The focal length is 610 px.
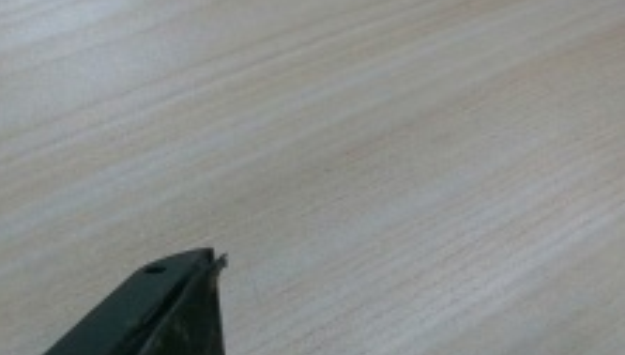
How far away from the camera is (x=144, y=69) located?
0.17 m

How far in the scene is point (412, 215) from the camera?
144 millimetres

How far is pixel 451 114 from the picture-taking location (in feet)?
0.53

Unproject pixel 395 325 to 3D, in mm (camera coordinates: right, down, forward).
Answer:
(18, 32, 128)

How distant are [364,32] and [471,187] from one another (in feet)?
0.19

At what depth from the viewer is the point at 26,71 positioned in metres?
0.17

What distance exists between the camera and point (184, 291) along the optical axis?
8.3 centimetres

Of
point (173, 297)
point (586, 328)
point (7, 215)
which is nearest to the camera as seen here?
point (173, 297)

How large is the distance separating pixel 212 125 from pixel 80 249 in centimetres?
4.3

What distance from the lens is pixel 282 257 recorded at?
0.14 metres

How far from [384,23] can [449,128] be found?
1.61 inches

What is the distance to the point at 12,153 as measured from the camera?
15.7cm

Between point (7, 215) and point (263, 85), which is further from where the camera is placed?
point (263, 85)

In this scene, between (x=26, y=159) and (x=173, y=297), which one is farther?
(x=26, y=159)

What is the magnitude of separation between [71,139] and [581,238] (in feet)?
0.41

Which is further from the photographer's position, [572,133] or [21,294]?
[572,133]

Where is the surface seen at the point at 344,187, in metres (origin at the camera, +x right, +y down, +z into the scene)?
(0.008, 0.003, 0.149)

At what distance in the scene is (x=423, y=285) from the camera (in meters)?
0.13

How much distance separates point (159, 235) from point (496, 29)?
0.364 ft

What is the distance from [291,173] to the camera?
0.496 feet

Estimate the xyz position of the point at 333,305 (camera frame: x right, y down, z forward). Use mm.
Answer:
(5, 28, 131)

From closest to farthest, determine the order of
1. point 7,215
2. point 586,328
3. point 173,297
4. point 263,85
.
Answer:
point 173,297, point 586,328, point 7,215, point 263,85

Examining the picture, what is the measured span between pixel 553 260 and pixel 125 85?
0.12 meters
